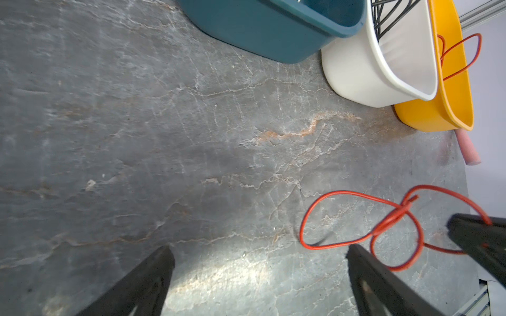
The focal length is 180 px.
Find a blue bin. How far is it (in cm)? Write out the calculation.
Location: (282, 30)
Endpoints: (204, 31), (358, 31)
Size in pixels = 358 - 204 = 154 px
Real size: about 11.9 cm
Distance = focal length * real size / size in pixels = 180 * 11.9 / 154 = 13.9 cm
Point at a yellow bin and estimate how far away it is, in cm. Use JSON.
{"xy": [445, 113], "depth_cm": 25.3}
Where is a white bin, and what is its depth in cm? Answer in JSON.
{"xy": [385, 74], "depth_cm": 16.4}
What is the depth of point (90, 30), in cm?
11.0
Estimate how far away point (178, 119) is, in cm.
13.0
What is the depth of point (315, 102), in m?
0.207
